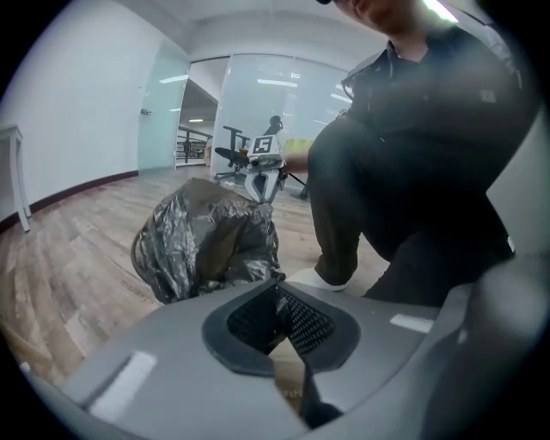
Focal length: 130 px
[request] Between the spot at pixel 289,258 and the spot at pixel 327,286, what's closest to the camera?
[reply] the spot at pixel 327,286
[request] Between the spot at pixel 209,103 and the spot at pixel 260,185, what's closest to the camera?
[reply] the spot at pixel 260,185
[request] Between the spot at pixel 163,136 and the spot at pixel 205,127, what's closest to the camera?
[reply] the spot at pixel 163,136
